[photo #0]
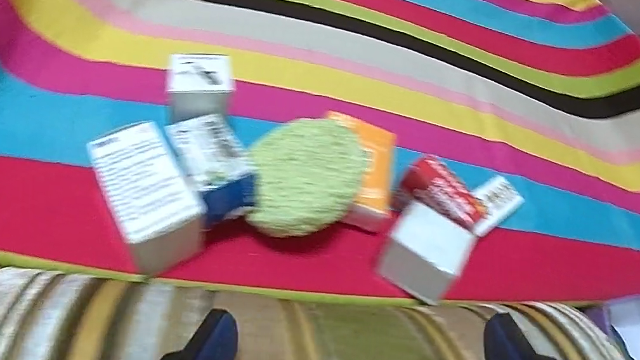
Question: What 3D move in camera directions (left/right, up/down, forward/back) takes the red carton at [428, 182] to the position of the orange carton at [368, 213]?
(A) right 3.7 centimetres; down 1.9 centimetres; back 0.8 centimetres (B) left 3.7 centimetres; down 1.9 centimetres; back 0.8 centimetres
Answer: B

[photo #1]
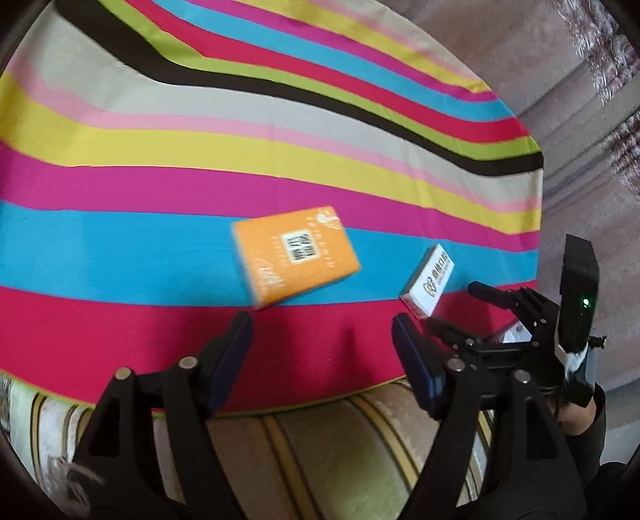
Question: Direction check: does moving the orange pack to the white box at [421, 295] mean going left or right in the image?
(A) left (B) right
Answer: B

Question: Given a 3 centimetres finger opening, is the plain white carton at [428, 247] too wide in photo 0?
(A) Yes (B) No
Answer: A

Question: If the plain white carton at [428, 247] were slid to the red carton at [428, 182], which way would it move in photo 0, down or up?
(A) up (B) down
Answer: A

